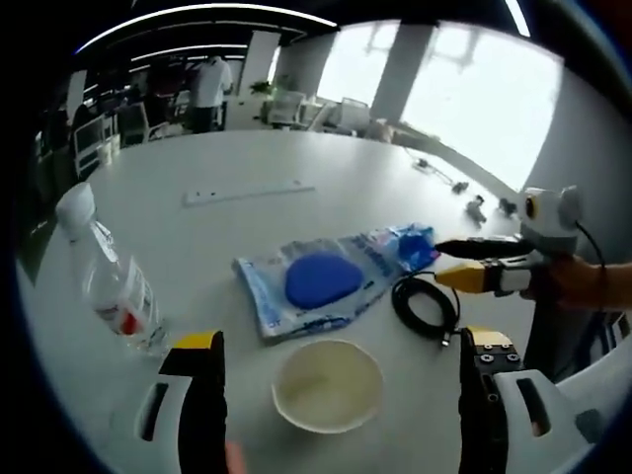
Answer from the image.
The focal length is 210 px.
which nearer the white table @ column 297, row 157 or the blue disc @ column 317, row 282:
The blue disc.
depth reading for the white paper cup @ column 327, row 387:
0.17 m.
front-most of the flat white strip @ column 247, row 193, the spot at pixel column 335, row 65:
The flat white strip @ column 247, row 193.
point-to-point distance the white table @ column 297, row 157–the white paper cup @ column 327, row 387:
0.62 m.
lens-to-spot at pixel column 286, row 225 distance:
0.35 m.
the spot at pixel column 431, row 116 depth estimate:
2.02 m.
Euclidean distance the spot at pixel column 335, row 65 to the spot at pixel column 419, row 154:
3.26 m.
